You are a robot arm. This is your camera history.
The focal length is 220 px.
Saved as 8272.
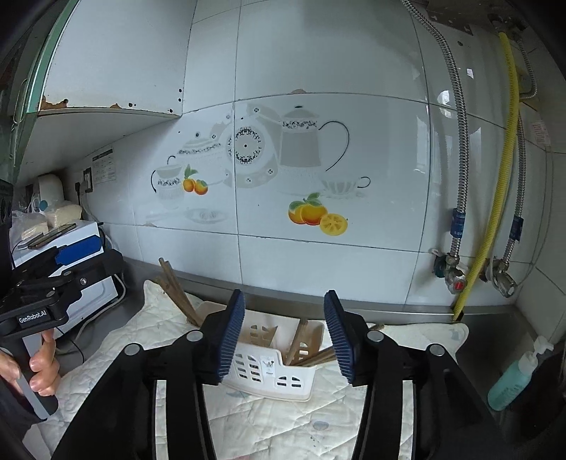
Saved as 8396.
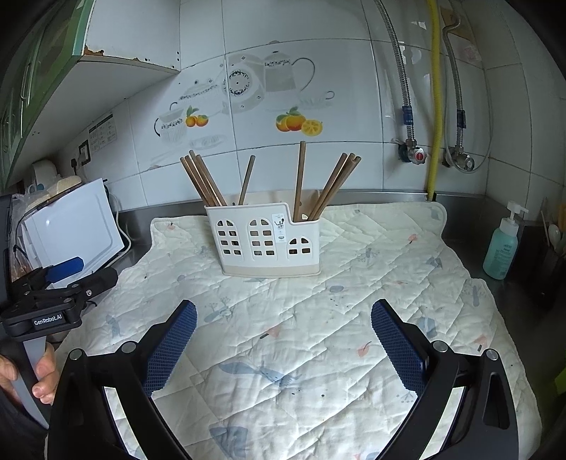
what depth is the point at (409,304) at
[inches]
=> 11.3 inches.
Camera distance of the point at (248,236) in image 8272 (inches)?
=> 15.9 inches.
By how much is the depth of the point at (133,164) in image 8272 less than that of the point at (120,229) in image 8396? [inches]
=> 6.0 inches.
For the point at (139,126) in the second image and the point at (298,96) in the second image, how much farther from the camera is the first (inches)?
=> 2.8 inches.
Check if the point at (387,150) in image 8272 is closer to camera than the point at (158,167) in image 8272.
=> Yes.
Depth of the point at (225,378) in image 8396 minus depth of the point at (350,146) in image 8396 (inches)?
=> -8.0 inches.
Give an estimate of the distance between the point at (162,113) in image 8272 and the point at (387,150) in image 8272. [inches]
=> 15.6 inches.
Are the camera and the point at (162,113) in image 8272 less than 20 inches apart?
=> Yes.
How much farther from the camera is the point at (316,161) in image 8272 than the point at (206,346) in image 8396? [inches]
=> 2.4 inches.
